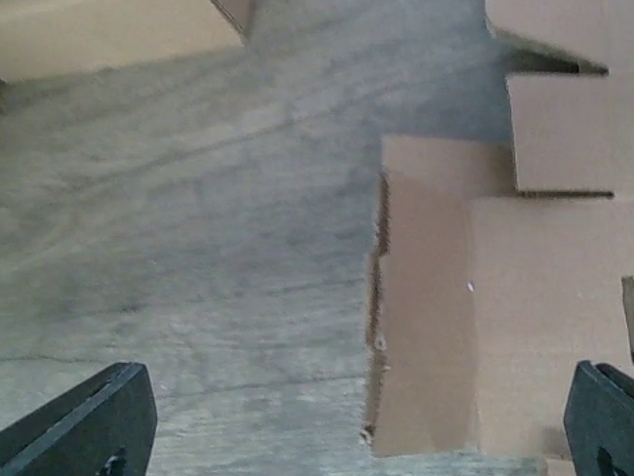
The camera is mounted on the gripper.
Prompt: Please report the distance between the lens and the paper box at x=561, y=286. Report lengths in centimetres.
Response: Its depth is about 18.7 centimetres.

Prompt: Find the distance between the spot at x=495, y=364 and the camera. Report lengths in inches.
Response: About 7.3 inches from the camera.

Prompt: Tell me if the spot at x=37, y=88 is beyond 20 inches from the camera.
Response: No

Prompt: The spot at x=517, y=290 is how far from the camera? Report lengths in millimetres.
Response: 190 millimetres or so.

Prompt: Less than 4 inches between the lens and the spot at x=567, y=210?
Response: No

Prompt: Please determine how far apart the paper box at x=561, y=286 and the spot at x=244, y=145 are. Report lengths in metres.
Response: I'd say 0.162 metres.

